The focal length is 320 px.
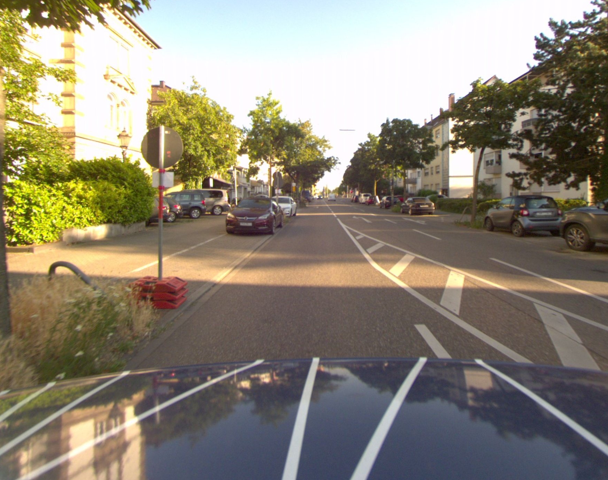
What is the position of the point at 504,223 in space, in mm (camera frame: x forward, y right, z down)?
(12047, 7842, -652)

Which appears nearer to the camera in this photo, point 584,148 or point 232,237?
point 232,237

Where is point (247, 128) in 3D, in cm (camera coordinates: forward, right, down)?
(1788, -329, -649)

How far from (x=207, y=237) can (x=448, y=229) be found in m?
10.9

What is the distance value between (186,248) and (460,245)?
8436 mm

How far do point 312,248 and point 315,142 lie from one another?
3346 centimetres

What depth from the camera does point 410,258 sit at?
785 centimetres

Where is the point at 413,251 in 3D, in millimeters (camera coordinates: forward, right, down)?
(8808, 3070, 284)

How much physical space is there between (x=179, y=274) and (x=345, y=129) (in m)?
26.8

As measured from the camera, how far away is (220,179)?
37.2m

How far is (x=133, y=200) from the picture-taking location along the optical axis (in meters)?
11.5

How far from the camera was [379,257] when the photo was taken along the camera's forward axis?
315 inches

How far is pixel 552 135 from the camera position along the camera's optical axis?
14239 millimetres

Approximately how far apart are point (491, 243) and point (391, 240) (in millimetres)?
3440

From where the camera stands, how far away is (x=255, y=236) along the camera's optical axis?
41.4 ft

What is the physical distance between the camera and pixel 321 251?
924cm

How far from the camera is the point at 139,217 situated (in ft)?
39.5

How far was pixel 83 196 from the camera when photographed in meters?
9.90

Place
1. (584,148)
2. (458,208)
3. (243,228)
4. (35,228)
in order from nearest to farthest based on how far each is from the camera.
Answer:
(35,228) → (243,228) → (584,148) → (458,208)

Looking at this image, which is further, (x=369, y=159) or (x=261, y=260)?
(x=369, y=159)

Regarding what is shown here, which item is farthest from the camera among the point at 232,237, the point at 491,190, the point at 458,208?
the point at 491,190

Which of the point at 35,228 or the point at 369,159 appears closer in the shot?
the point at 35,228

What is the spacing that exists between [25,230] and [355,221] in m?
13.9
